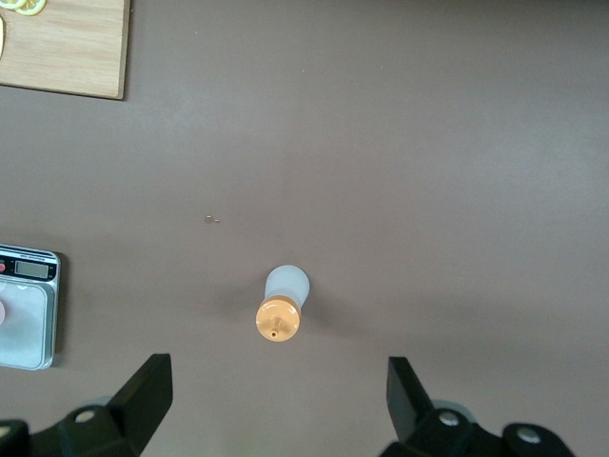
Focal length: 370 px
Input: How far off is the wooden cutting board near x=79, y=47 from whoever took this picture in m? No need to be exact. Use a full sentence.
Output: From where the picture was taken, the wooden cutting board near x=79, y=47 is about 0.56 meters away.
